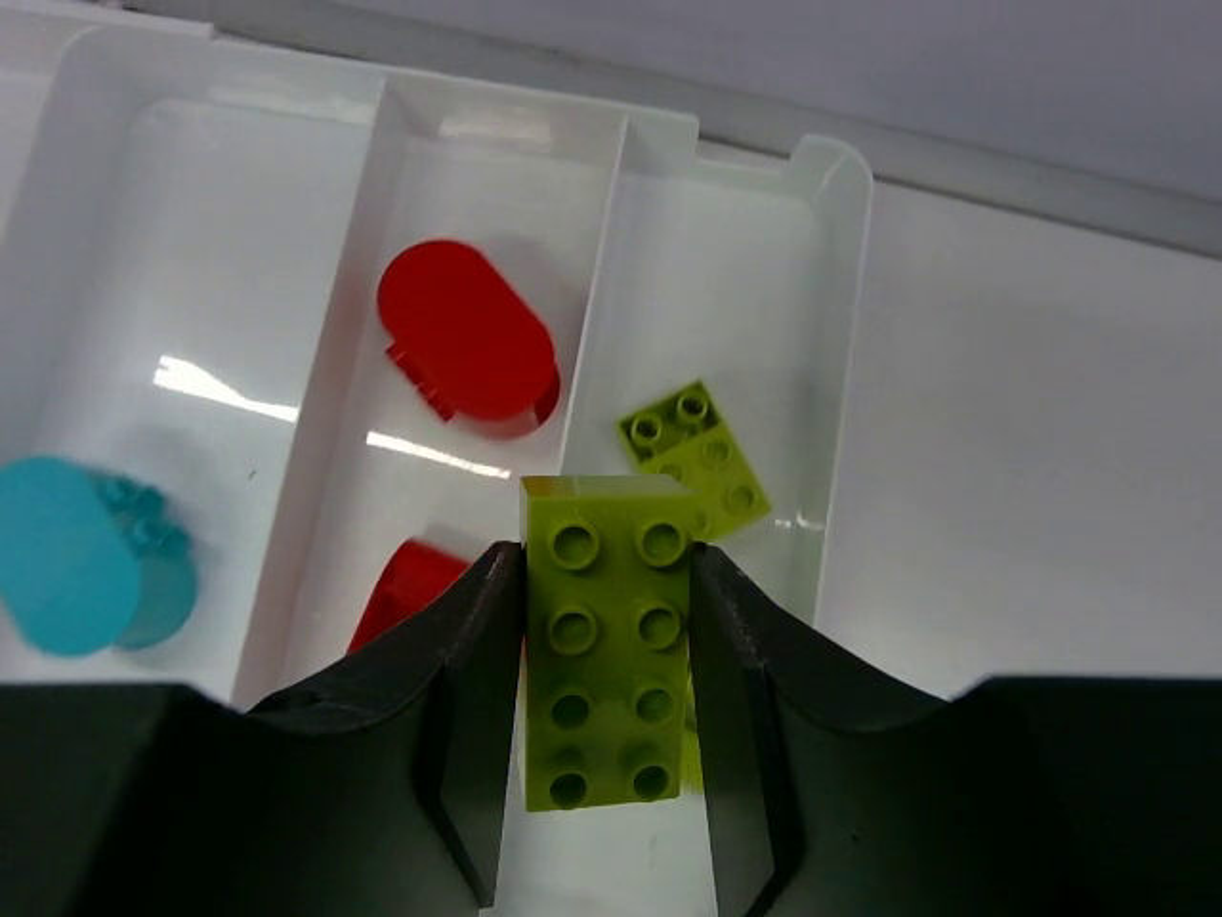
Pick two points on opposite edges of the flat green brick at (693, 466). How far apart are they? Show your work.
True size ≈ 4.6 cm
Endpoints: (657, 402), (730, 532)
Size in the image = √((730 − 657)² + (532 − 402)²) = 149 px
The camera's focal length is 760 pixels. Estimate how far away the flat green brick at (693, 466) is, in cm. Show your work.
Distance from the camera = focal length × true size / size in the image = 760 × 4.6 / 149 = 23.5 cm
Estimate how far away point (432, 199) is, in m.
0.264
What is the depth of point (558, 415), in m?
0.252
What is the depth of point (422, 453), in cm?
25.0
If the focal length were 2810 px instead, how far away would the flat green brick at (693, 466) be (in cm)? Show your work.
Distance from the camera = focal length × true size / size in the image = 2810 × 4.6 / 149 = 86.8 cm
